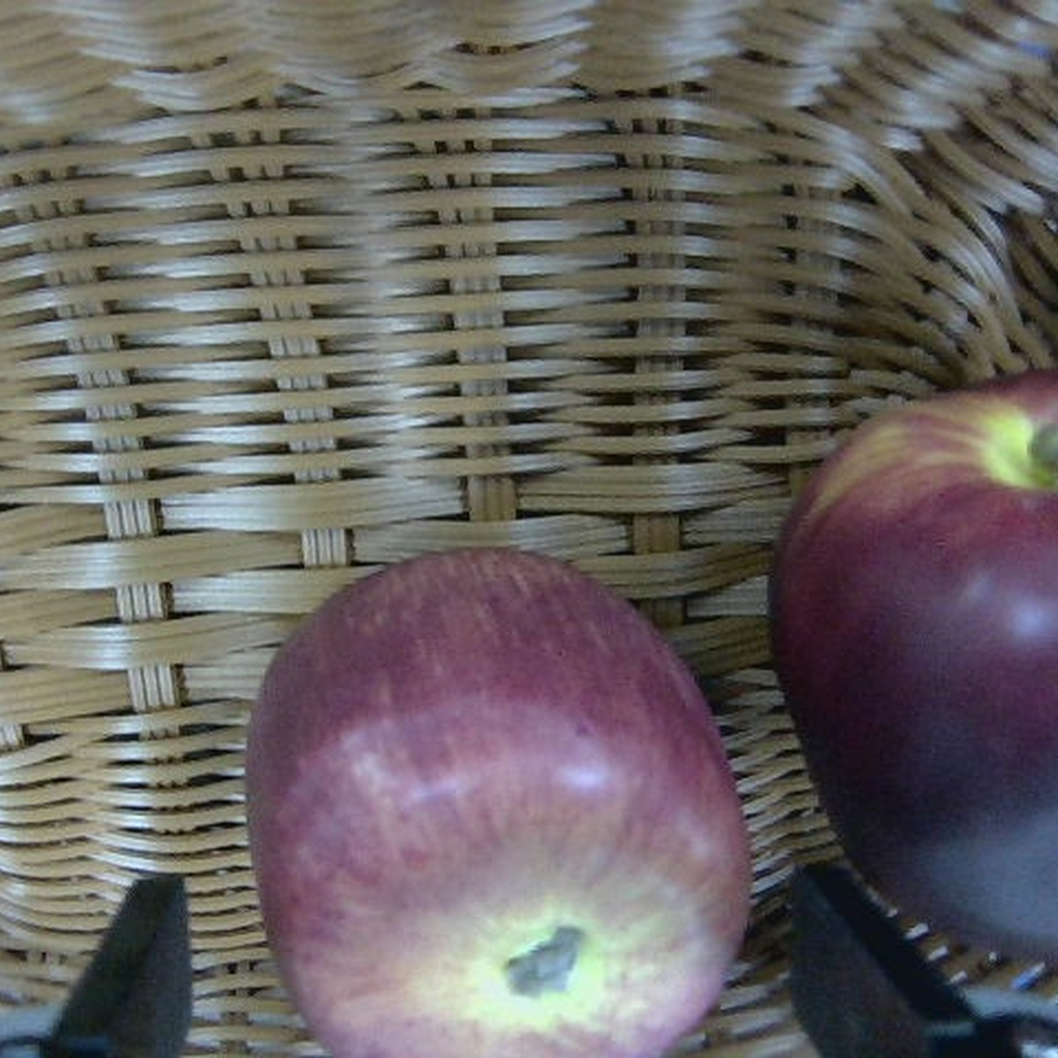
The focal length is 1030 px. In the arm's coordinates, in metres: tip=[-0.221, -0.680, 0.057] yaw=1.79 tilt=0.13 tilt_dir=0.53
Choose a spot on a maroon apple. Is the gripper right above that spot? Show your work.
Maroon apple: at (503, 865)
Spot straight below the gripper: (483, 898)
Error right in the picture ≈ 0.001 m
Error up in the picture ≈ 0.021 m
Picture right, in the arm's axes = (cos(yaw), sin(yaw)) = (cos(1.79), sin(1.79)) = (-0.217, 0.976)
Picture up, in the arm's axes = (-sin(yaw), cos(yaw)) = (-0.976, -0.217)
Move = error right × picture right + error up × picture up = 0.001 × (-0.217, 0.976) + 0.021 × (-0.976, -0.217) = (-0.021, -0.004) m
Target = tip + move = (-0.221, -0.680) + (-0.021, -0.004) = (-0.242, -0.684) m
Length of the move = √((-0.021)² + (-0.004)²) = 0.021 m
Lined up (within 0.02 m)? 0.021 ≥ 0.02, so no
